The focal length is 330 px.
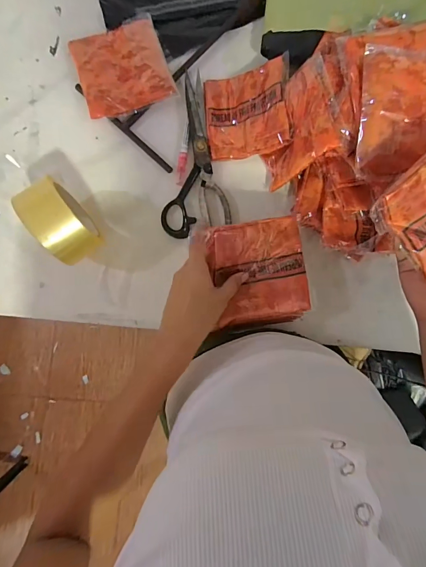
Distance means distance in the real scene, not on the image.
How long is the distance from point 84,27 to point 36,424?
128.4 cm

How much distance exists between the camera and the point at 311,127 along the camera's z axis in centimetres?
38.5

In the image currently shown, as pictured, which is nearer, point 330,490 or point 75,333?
point 330,490

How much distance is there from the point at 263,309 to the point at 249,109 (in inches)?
11.19

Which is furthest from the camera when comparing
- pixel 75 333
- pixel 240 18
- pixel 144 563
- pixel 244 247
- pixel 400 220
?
pixel 75 333

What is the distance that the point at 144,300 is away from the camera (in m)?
0.48

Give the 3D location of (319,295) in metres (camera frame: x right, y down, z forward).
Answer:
(0.158, 0.016, 0.481)

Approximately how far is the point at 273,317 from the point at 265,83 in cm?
32.0

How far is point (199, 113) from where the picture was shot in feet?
1.54

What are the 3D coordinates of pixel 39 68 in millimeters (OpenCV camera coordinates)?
(-249, -312, 479)

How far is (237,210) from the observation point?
1.555ft

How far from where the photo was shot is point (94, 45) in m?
0.47

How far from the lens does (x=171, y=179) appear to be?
47.2 cm

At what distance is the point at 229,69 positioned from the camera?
0.48 metres

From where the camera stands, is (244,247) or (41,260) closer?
(244,247)

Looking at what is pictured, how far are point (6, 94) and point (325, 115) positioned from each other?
442 millimetres

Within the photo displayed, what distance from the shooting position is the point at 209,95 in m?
0.47

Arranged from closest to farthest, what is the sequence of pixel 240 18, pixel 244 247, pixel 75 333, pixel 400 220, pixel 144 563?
pixel 144 563 < pixel 400 220 < pixel 244 247 < pixel 240 18 < pixel 75 333

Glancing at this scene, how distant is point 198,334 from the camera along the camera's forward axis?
1.161 feet

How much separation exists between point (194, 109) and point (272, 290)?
284 mm

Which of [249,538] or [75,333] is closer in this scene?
[249,538]

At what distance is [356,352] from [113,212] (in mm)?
707

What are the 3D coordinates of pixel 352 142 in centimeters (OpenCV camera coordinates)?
(16.8, -16.8, 37.4)
